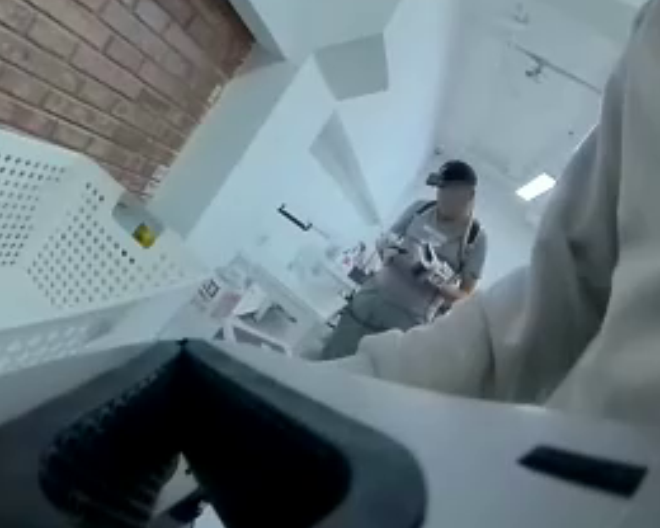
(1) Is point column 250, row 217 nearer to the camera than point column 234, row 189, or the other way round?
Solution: point column 234, row 189
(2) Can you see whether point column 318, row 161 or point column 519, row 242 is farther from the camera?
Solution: point column 519, row 242
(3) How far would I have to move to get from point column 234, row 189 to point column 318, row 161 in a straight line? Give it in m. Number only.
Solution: 1.16
